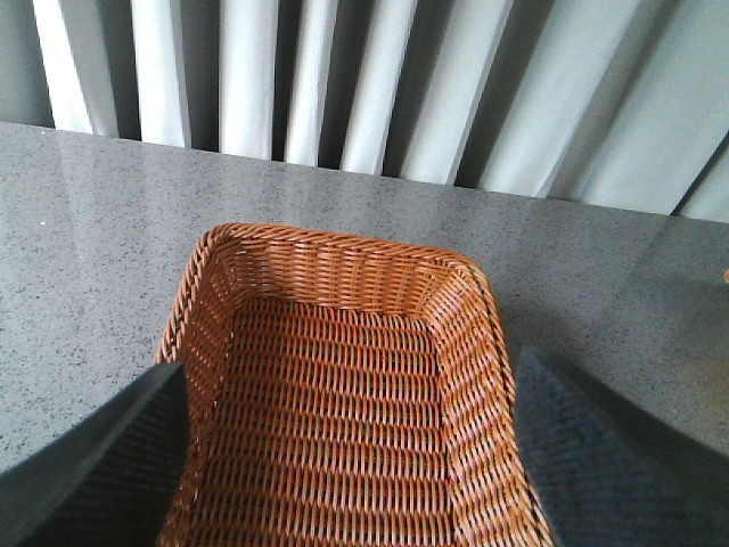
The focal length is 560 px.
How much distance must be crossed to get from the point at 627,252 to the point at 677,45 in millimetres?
233

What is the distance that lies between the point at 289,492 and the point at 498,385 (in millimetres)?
158

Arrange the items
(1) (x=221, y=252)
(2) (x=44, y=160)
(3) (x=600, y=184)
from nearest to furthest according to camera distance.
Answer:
(1) (x=221, y=252) < (2) (x=44, y=160) < (3) (x=600, y=184)

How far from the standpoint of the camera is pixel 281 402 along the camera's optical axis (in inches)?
16.19

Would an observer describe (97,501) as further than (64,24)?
No

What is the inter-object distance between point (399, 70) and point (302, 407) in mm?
377

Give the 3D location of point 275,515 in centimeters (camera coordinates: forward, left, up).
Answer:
(35.0, 5.6, -16.6)

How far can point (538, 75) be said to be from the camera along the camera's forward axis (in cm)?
62.4

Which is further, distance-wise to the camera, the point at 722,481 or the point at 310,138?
the point at 310,138

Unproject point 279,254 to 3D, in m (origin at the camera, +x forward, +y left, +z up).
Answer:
(0.477, 0.073, -0.006)

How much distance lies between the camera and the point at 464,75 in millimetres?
609

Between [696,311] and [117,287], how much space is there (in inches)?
22.83

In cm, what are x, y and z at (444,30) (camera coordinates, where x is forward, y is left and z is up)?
(58.8, -8.3, 22.8)

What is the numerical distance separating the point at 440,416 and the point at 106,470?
1.250 feet

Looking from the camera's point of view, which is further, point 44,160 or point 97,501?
point 44,160

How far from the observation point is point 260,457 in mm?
379

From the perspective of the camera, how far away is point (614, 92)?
2.174ft

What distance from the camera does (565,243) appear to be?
2.152 feet

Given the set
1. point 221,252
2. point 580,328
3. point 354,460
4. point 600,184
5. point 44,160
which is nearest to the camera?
point 354,460

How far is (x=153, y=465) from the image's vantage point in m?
0.090

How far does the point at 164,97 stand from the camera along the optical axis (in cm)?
62.0

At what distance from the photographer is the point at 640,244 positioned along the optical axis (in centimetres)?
68.0

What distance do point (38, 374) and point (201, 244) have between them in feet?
0.482
